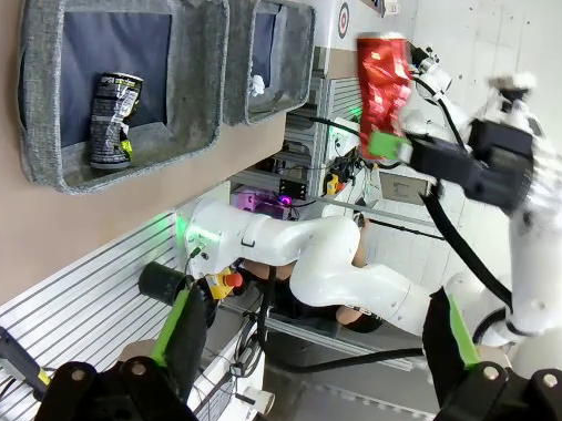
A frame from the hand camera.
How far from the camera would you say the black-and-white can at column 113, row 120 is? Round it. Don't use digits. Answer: forty-two centimetres
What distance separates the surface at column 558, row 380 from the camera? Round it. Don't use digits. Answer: eight centimetres
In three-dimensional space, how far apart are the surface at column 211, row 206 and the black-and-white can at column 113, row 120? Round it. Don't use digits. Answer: fifty-seven centimetres
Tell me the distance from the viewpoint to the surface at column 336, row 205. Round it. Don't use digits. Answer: two hundred seven centimetres
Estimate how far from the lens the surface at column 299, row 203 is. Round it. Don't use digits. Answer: two hundred sixteen centimetres
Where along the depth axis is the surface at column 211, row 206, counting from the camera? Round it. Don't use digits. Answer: ninety-nine centimetres
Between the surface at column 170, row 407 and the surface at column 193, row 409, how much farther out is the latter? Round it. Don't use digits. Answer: eighty-nine centimetres
